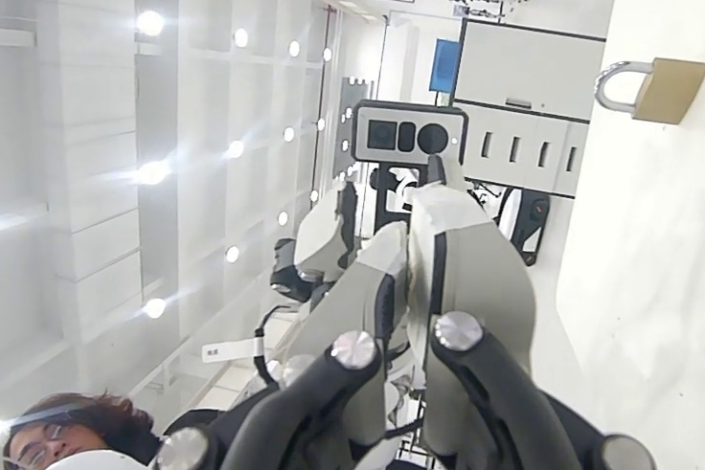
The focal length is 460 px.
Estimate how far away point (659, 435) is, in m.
0.27
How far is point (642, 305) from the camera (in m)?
0.32
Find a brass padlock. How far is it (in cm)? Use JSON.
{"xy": [670, 86], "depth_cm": 28.9}
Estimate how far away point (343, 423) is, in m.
0.08
